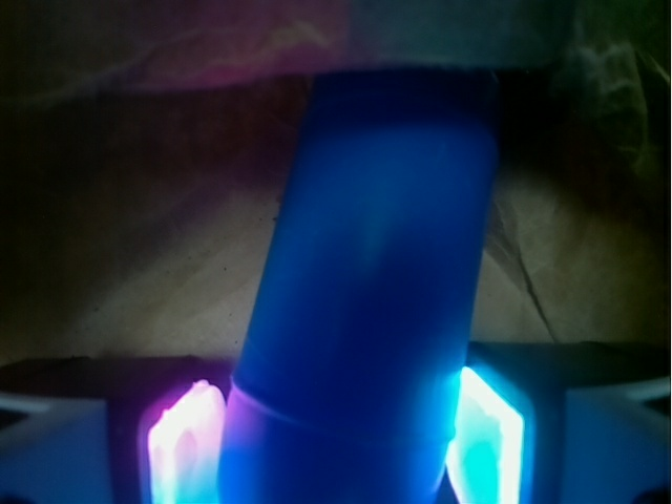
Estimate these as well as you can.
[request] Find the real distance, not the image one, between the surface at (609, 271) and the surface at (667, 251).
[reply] 0.5 inches
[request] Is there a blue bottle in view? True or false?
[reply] true
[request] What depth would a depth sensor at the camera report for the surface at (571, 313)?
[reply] 2.8 inches
